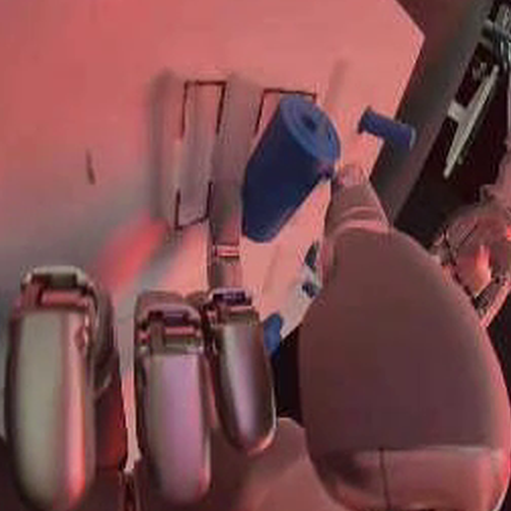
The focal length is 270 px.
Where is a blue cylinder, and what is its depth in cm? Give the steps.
Pixel: (286, 163)
Edges: (251, 154), (317, 186)
Size in the image = sqrt((317 - 251)**2 + (186 - 154)**2) = 73 px
Actual size ~ 3.2 cm
Depth = focal length * actual size / size in the image = 270 * 3.2 / 73 = 11.8 cm
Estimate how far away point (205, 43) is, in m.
0.093
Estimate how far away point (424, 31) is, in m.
0.227
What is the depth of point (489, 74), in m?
1.047
